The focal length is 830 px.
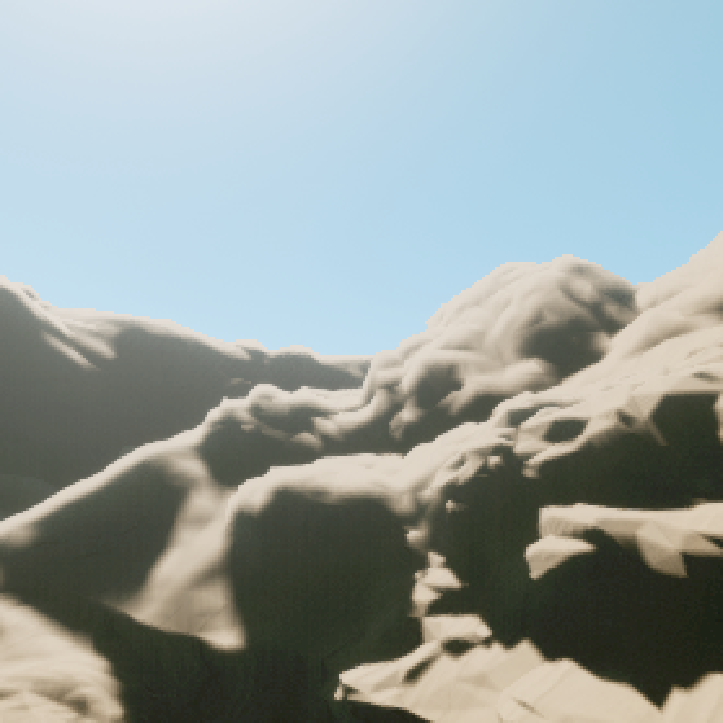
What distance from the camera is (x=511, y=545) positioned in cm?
1806

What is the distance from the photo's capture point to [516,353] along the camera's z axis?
28.3m

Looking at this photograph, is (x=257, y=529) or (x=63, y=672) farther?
(x=257, y=529)

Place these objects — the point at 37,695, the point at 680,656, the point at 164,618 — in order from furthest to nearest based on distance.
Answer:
the point at 164,618, the point at 37,695, the point at 680,656

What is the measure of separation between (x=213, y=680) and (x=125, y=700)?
94.2 inches

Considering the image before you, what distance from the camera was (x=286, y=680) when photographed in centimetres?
1964

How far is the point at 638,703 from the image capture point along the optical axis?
12.2m

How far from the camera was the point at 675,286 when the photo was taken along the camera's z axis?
2607 centimetres

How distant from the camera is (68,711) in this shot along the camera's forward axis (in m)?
18.9

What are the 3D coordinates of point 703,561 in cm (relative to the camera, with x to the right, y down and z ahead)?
(564, 337, 1342)

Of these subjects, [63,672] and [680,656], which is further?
[63,672]

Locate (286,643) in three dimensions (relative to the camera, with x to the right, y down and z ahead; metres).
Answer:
(-1.92, 7.22, 19.99)

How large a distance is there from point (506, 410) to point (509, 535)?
3.50m

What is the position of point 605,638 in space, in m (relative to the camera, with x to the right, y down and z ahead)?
(4.54, 5.23, 14.83)

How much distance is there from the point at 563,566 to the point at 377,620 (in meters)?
5.84

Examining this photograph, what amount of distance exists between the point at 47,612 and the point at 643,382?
56.7ft

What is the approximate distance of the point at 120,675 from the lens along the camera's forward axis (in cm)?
2098

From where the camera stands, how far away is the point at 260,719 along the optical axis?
1916cm

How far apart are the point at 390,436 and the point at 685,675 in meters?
16.8

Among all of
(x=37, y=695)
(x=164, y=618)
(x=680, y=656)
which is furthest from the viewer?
(x=164, y=618)

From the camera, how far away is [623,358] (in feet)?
81.1

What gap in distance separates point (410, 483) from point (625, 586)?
29.6ft
